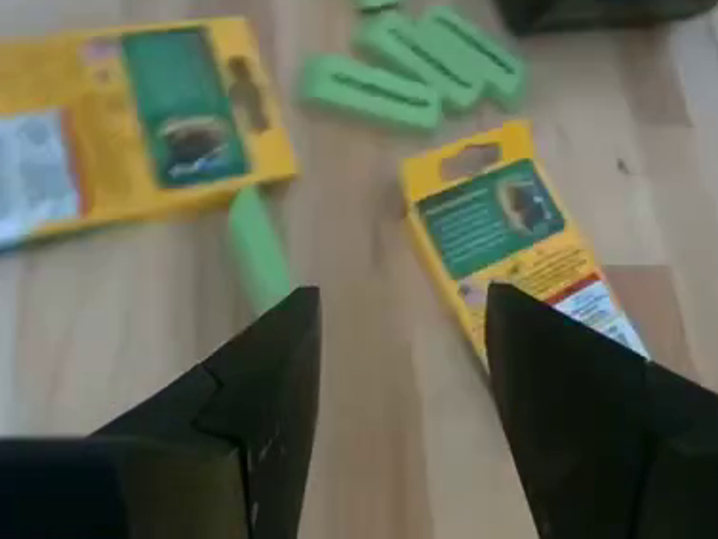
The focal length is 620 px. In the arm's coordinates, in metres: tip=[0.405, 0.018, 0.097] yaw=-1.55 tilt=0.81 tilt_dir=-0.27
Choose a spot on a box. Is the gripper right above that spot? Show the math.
Box: pixel (496, 233)
Spot straight below the gripper: (291, 390)
Offset right in the image ≈ 0.079 m
Offset up in the image ≈ 0.062 m
Image right, in the arm's axes = (cos(yaw), sin(yaw)) = (cos(-1.55), sin(-1.55)) = (0.021, -1.000)
Image up, in the arm's axes = (-sin(yaw), cos(yaw)) = (1.000, 0.021)
Move = offset right × image right + offset up × image up = 0.079 × (0.021, -1.000) + 0.062 × (1.000, 0.021) = (0.064, -0.078) m
Target = tip + move = (0.405, 0.018) + (0.064, -0.078) = (0.469, -0.060) m
Distance to move = √(0.064² + (-0.078)²) = 0.101 m
Lined up (within 0.02 m)? 0.101 ≥ 0.02, so no
